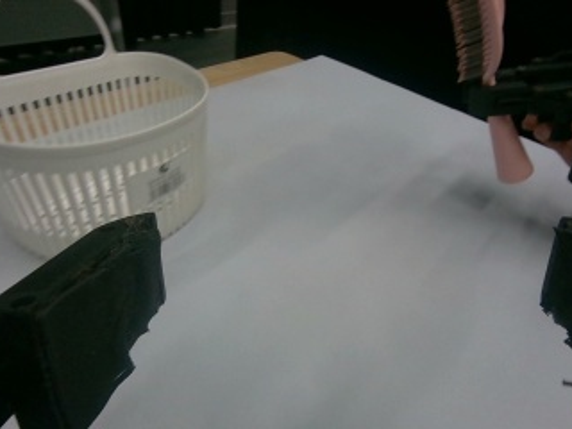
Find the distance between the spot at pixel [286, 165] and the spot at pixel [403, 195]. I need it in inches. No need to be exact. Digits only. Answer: 5
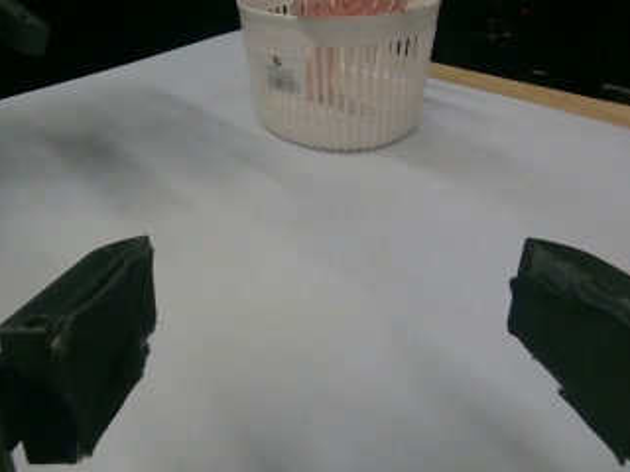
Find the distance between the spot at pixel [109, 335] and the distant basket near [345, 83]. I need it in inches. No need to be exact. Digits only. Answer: 11
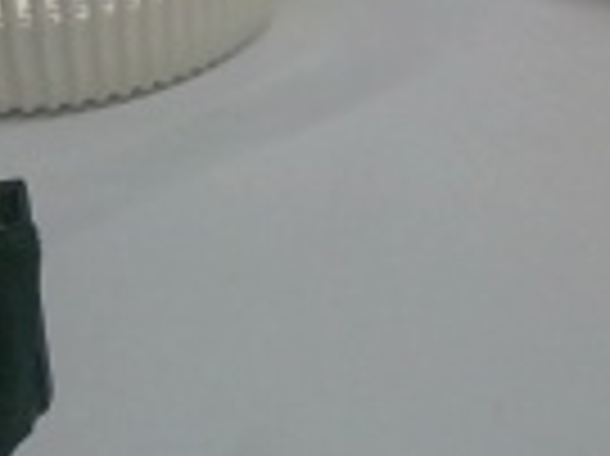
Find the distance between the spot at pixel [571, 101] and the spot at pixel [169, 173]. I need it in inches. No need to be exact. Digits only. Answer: 5
